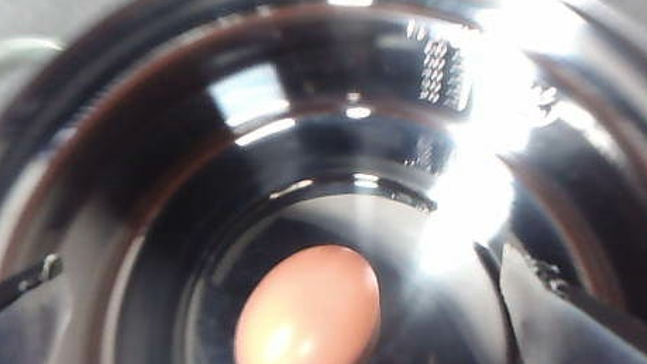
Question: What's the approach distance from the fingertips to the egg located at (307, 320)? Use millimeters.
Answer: The egg located at (307, 320): 58 millimeters.

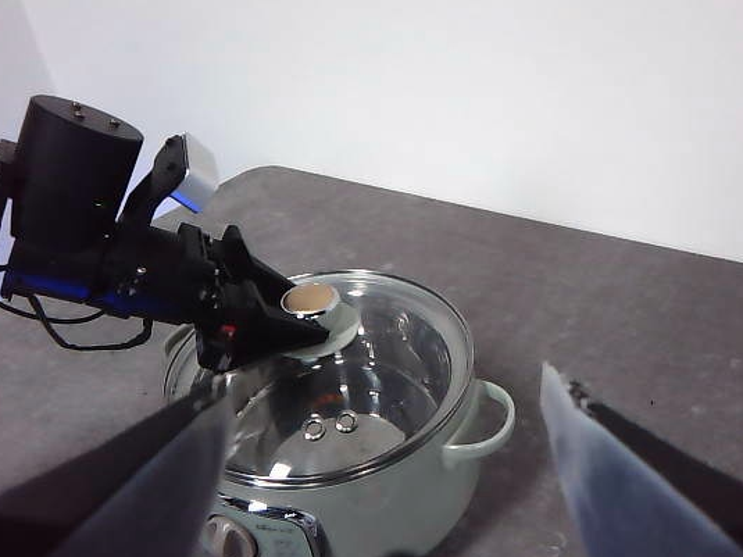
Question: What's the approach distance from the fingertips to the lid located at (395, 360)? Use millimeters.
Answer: The lid located at (395, 360): 374 millimeters.

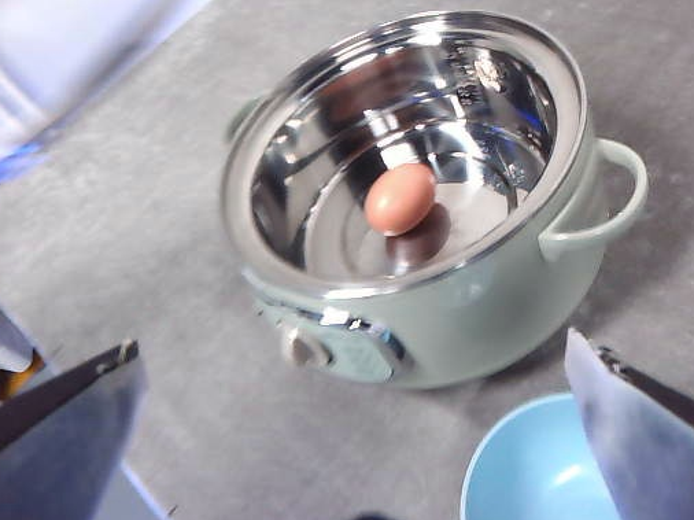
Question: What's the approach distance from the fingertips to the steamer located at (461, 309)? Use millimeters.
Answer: The steamer located at (461, 309): 176 millimeters.

